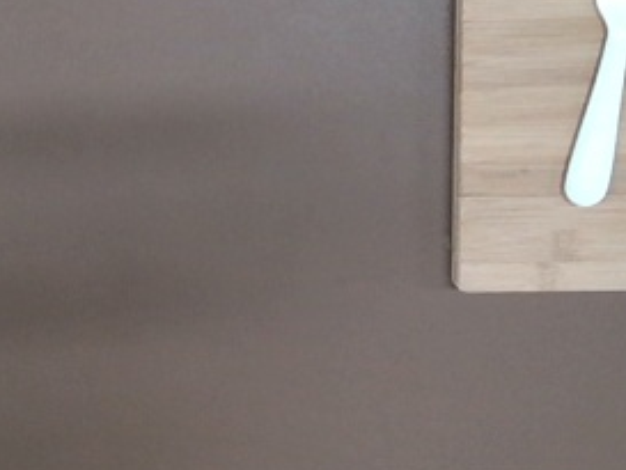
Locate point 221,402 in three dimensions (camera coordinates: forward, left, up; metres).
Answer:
(0.528, 0.055, -0.099)

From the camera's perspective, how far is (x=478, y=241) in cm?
50.3

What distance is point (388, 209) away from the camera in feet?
1.67

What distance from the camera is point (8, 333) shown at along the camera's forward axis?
1.678 feet

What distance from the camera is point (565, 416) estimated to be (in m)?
0.54

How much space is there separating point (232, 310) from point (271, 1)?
0.18m

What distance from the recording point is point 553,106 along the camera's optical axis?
488 millimetres

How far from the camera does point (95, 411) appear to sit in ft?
1.72

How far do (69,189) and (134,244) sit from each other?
1.92 inches

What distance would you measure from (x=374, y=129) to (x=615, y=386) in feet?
0.67

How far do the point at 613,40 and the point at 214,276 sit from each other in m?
0.25

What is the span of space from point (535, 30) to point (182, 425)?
29.7 cm

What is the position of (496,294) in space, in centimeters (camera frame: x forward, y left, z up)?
(52.3, -10.1, -3.3)

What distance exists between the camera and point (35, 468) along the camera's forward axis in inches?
20.88

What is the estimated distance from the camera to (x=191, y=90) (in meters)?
0.49

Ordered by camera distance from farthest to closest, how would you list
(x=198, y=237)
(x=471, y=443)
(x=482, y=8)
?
(x=471, y=443) → (x=198, y=237) → (x=482, y=8)

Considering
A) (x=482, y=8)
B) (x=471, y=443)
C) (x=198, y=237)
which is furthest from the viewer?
(x=471, y=443)

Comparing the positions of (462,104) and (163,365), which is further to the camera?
(163,365)

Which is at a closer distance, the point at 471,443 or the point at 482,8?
the point at 482,8

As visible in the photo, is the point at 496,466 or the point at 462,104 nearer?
the point at 462,104

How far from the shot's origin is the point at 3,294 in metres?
0.51

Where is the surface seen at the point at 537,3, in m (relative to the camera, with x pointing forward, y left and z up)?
(0.476, -0.114, 0.120)

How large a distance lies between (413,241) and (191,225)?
12.6 cm
